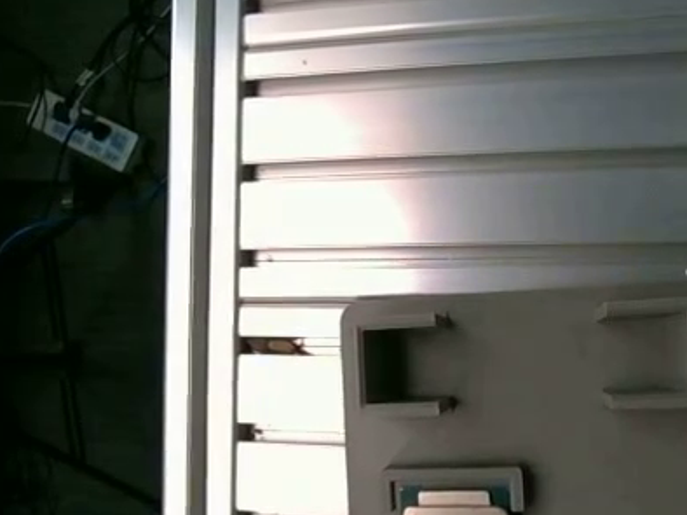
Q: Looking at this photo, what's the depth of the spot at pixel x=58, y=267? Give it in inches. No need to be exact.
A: 47 inches
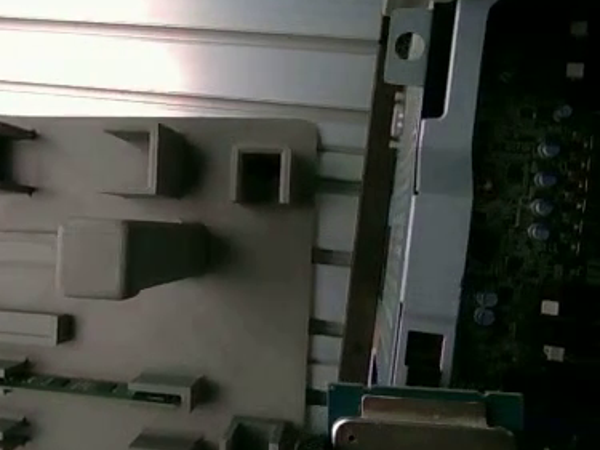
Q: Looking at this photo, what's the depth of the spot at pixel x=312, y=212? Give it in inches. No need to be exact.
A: 13 inches
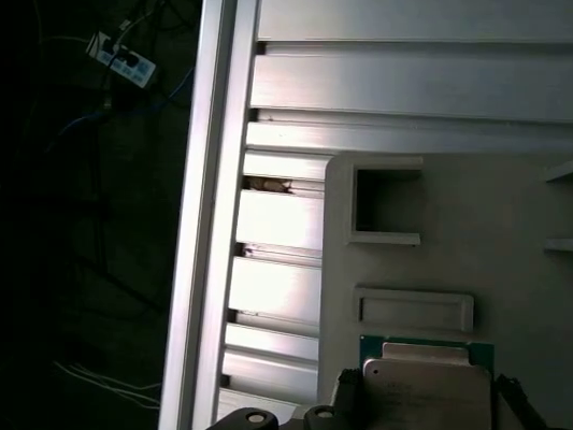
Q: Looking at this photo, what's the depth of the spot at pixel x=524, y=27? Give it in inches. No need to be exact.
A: 8 inches
